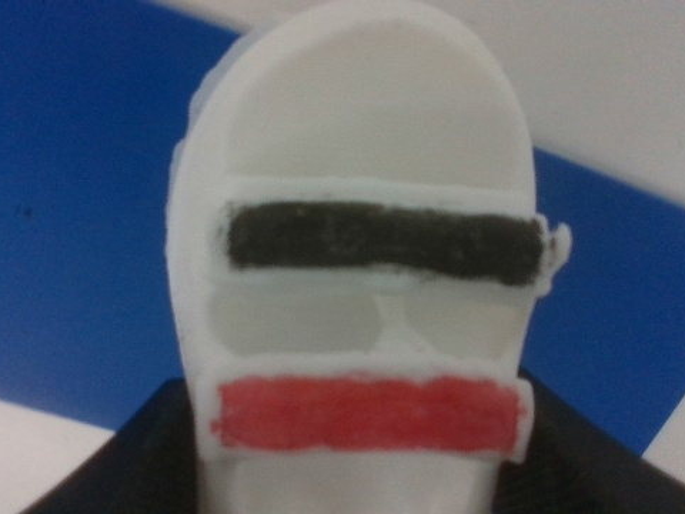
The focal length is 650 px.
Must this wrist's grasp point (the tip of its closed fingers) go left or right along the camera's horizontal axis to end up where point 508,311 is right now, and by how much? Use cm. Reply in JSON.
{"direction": "right", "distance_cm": 4.1}

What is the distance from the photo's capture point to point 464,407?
3.32 inches

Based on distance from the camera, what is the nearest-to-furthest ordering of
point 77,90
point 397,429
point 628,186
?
point 397,429 → point 77,90 → point 628,186

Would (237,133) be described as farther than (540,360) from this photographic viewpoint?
No

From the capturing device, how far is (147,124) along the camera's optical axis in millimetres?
138

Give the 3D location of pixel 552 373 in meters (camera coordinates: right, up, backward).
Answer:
(0.057, -0.032, -0.178)

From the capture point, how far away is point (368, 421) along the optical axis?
80 mm

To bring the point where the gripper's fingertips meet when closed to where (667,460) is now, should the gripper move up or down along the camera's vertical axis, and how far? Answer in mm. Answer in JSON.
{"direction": "down", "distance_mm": 30}

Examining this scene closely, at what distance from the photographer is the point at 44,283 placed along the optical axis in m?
0.15

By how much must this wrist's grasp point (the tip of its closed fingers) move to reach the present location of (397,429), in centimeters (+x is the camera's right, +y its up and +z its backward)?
(0.5, 1.0, 3.8)

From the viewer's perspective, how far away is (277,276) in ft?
0.27

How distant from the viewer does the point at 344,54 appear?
90mm

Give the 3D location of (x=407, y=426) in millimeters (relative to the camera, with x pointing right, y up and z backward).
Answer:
(8, -21, -82)

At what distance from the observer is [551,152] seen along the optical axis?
0.15 metres

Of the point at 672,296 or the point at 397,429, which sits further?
the point at 672,296

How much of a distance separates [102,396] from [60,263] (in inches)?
1.42

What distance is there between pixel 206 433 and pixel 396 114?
49 mm

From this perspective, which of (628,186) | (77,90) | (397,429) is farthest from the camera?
(628,186)

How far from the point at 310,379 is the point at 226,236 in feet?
0.07

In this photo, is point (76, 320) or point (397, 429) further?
point (76, 320)

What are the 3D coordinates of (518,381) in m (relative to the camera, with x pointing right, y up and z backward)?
(0.030, -0.021, -0.112)

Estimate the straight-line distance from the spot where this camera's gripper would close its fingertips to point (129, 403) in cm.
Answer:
6.9

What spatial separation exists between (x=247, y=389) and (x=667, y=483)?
53mm

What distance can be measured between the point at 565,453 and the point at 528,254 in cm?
2.7

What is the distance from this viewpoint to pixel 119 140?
0.14m

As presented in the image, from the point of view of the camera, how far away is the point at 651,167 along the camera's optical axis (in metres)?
0.16

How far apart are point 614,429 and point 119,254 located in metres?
0.14
